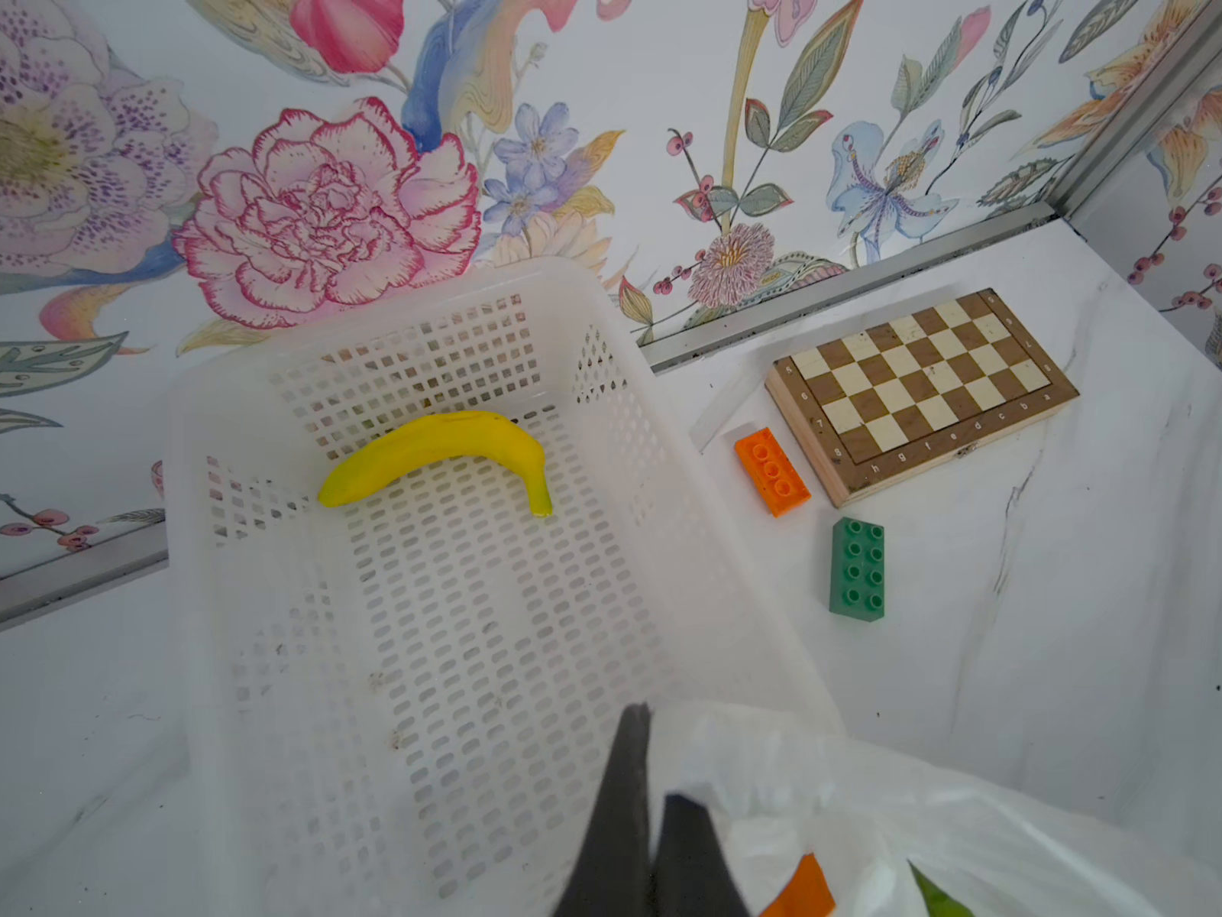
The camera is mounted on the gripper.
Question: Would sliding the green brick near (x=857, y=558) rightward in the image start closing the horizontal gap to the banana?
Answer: no

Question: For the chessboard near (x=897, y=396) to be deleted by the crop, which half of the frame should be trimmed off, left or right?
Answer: right

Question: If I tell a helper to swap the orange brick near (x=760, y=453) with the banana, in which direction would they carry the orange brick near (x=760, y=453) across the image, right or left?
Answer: left

